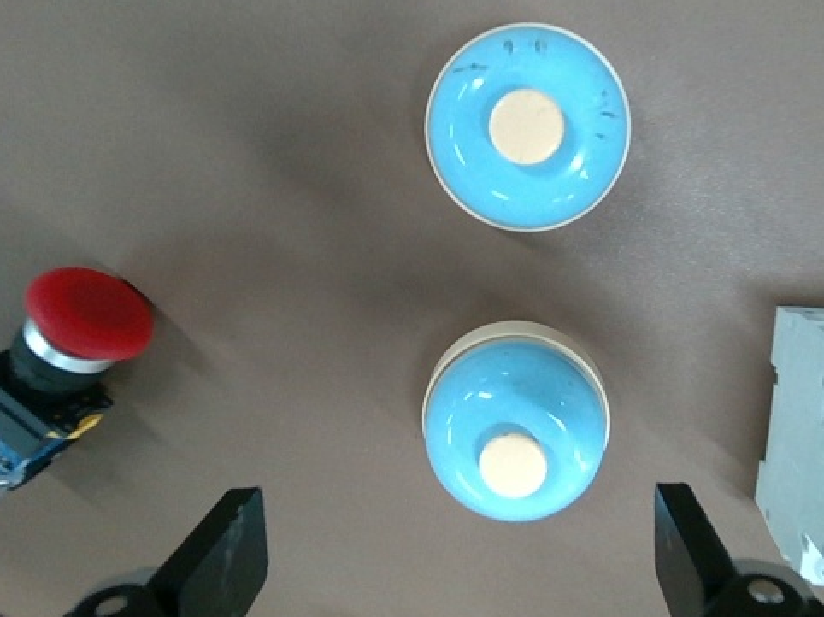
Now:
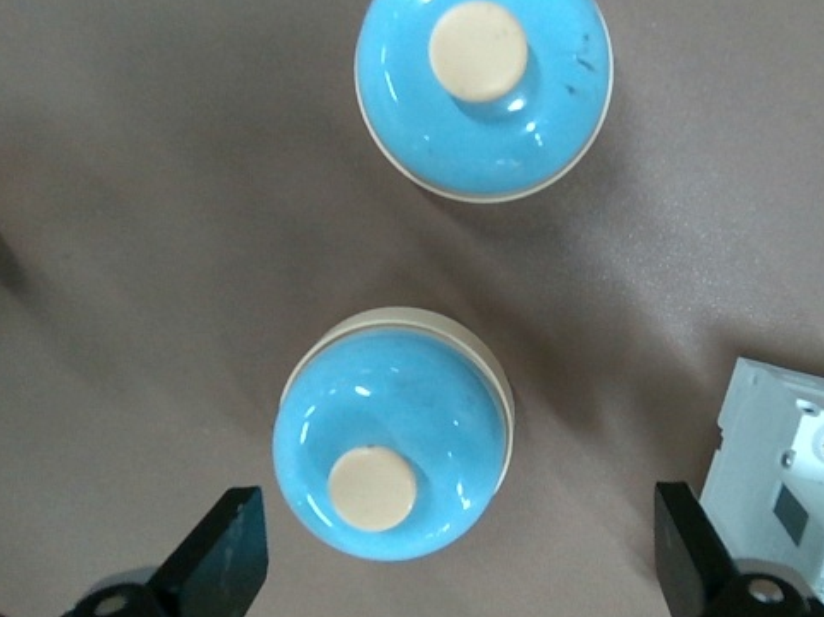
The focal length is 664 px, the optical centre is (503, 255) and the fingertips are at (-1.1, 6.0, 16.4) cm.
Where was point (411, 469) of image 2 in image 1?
[538, 445]
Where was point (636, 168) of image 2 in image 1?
[662, 173]
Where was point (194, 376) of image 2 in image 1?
[348, 409]
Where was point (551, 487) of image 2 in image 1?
[646, 440]
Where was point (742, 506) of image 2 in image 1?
[801, 425]
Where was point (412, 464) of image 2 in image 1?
[538, 441]
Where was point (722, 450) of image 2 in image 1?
[778, 383]
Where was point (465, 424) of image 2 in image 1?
[570, 403]
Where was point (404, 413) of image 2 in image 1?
[523, 404]
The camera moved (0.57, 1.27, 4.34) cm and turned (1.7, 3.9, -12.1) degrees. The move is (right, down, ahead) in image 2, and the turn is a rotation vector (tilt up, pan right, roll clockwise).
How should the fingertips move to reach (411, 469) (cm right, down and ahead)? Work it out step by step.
Same point in image 1: (538, 445)
Lens distortion: small
With the camera's turn undone = (538, 445) rotated by (-1.7, -3.9, 12.1) degrees = (450, 465)
Parallax in x = 450 − 411 = 39 px
Pixels from centre = 450 − 503 = -53 px
Depth = (focal length × move right − pixels from centre × move ahead) ÷ parallax = (664 × 0.57 − (-53) × 4.34) ÷ 39 = (378.48 − (-230.02)) ÷ 39 = 608.5 ÷ 39 = 15.6 cm
Right of the camera = (x − centre x) × depth ÷ focal length = (411 − 503) × 15.6 ÷ 664 = -2.2 cm
Down from the camera = (y − centre y) × depth ÷ focal length = (469 − 255) × 15.6 ÷ 664 = 5.0 cm
Offset = (right, down, depth) − fingertips = (-2.2, 5.0, 15.6) − (-1.1, 6.0, 16.4) = (-1.1, -1.0, -0.8) cm
Between the fingers? maybe
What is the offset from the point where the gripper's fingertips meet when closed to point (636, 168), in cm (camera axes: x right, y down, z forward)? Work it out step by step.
Same point in image 1: (662, 173)
Lens distortion: small
With the camera's turn undone = (662, 173) rotated by (-1.7, -3.9, 12.1) degrees = (626, 224)
Parallax in y = 224 − 168 = 56 px
Pixels from centre = 224 − 255 = -31 px
Depth = (focal length × move down − pixels from centre × move ahead) ÷ parallax = (664 × 1.27 − (-31) × 4.34) ÷ 56 = (843.28 − (-134.54)) ÷ 56 = 977.82 ÷ 56 = 17.5 cm
Right of the camera = (x − centre x) × depth ÷ focal length = (636 − 503) × 17.5 ÷ 664 = 3.5 cm
Down from the camera = (y − centre y) × depth ÷ focal length = (168 − 255) × 17.5 ÷ 664 = -2.3 cm
Offset = (right, down, depth) − fingertips = (3.5, -2.3, 17.5) − (-1.1, 6.0, 16.4) = (4.6, -8.3, 1.1) cm
Between the fingers? no
